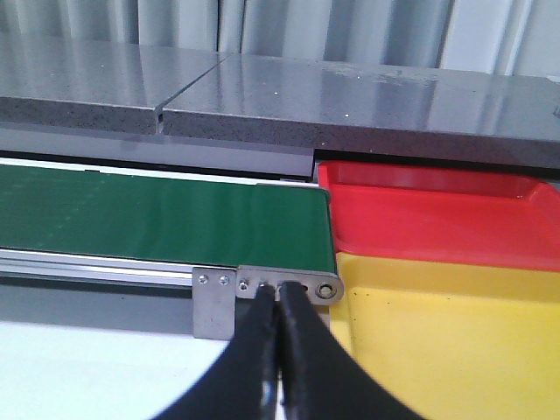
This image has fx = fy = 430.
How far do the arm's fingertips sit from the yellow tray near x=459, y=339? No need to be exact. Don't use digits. thirty centimetres
